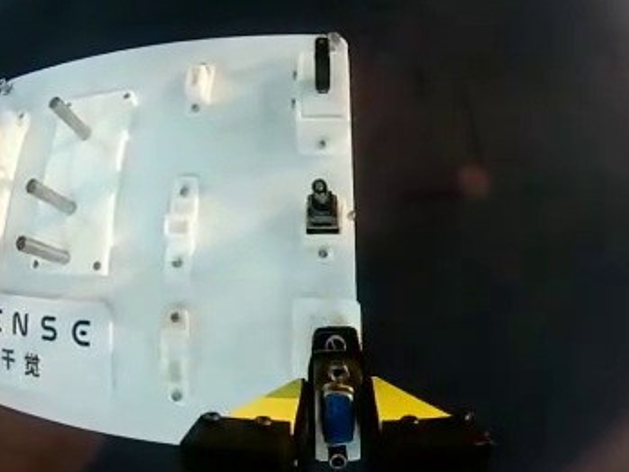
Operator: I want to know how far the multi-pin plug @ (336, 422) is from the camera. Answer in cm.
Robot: Somewhere near 9.1 cm.
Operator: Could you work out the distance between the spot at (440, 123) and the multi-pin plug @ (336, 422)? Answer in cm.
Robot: Around 19.4 cm, point to point.
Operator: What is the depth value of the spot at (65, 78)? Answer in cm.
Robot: Looks like 23.3 cm.
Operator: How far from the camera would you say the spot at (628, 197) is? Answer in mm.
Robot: 214 mm or so.
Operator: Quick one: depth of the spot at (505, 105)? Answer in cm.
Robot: 22.9 cm, roughly.
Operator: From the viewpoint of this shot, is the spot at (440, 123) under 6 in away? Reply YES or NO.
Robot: NO
